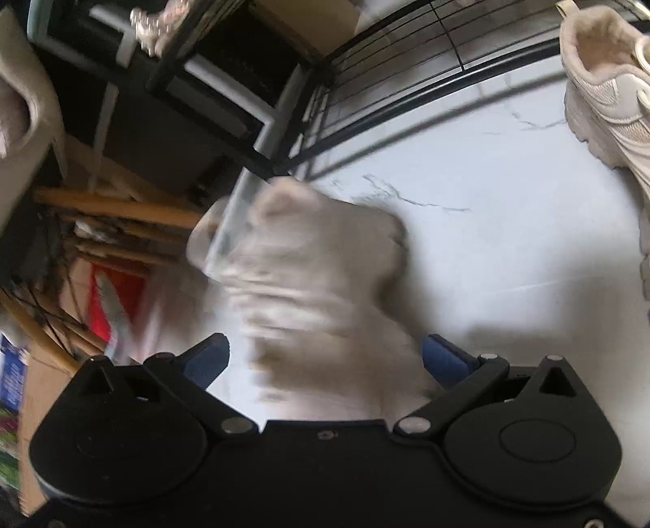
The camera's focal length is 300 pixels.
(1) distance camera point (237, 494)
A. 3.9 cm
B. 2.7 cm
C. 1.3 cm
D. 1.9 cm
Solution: A.
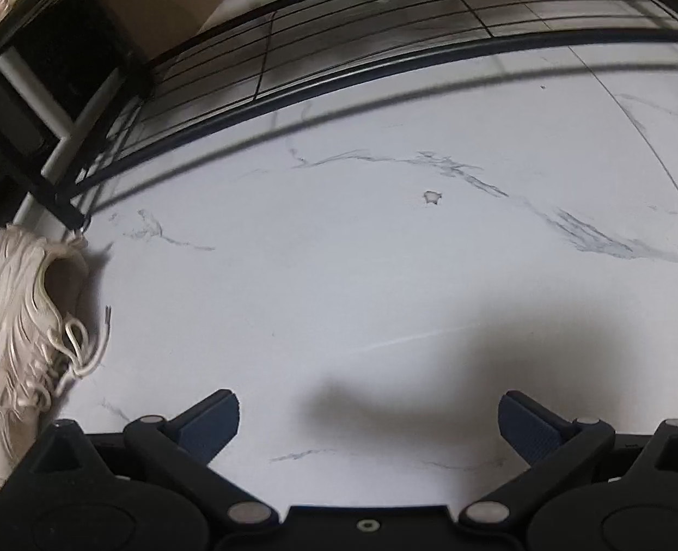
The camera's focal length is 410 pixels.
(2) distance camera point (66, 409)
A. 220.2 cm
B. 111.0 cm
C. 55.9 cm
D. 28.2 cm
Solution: D.
